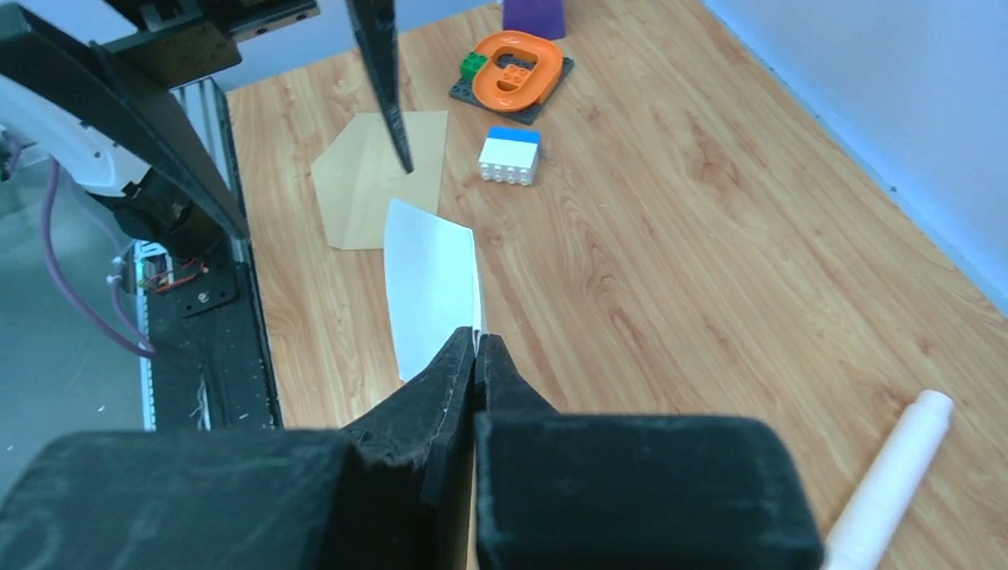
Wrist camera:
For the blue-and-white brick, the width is 6.7 centimeters.
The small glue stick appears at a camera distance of 39.5 centimeters.
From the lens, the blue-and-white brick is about 60.7 centimeters away.
